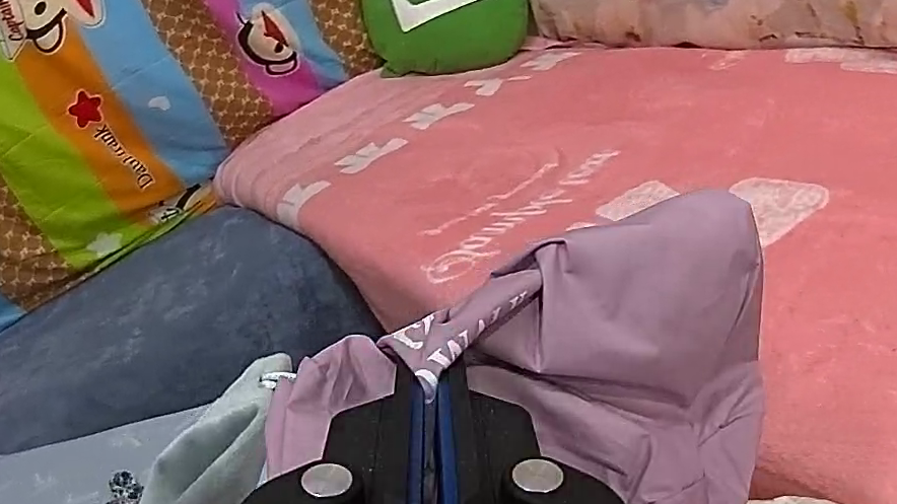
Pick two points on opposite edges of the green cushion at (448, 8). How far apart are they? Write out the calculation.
Physical size ≈ 35.3 cm
Edge pixels: (363, 8), (528, 8)
Size in pixels = 528 - 363 = 165 px
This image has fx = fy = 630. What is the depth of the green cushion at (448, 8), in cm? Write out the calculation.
Depth = focal length · physical size / size in pixels = 630 · 35.3 / 165 = 134.8 cm
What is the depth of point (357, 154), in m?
1.02
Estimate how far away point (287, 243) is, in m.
0.95
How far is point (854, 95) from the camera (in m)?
0.67
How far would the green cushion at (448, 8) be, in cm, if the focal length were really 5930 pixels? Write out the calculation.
Depth = focal length · physical size / size in pixels = 5930 · 35.3 / 165 = 1268.7 cm
